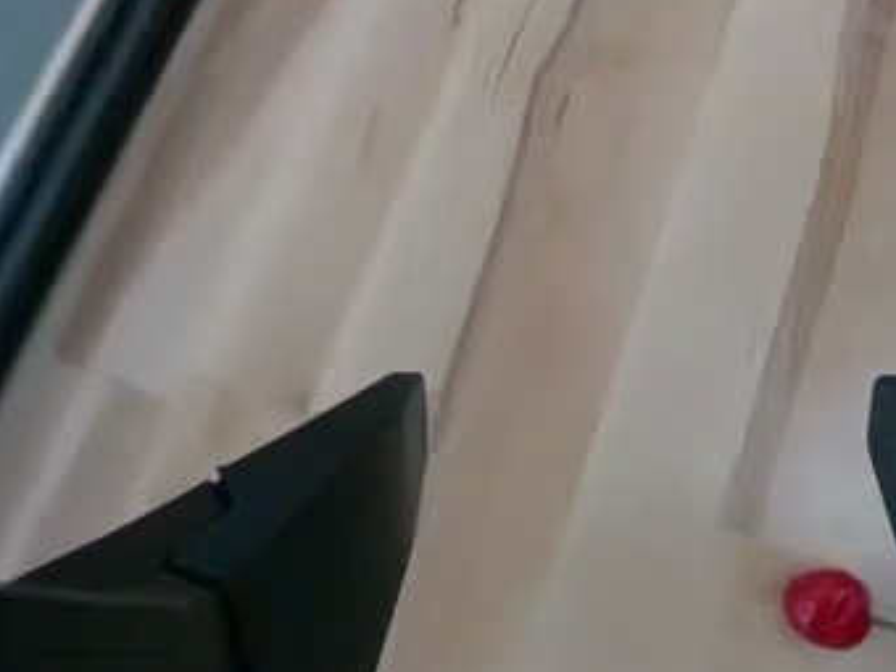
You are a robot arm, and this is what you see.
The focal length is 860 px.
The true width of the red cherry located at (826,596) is 0.9 inches.
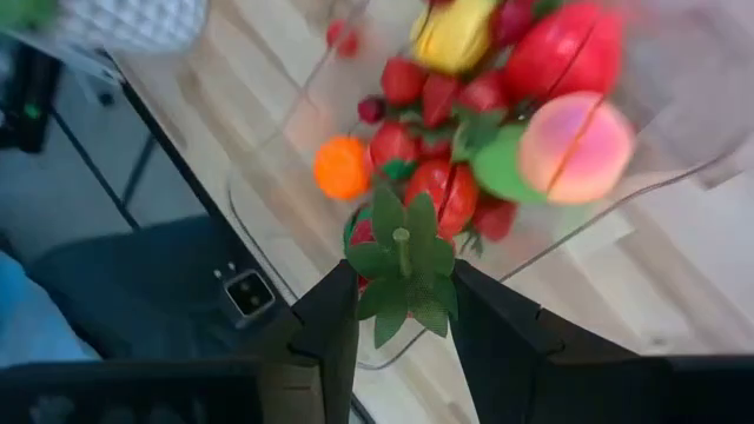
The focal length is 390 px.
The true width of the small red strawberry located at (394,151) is 1.5 inches.
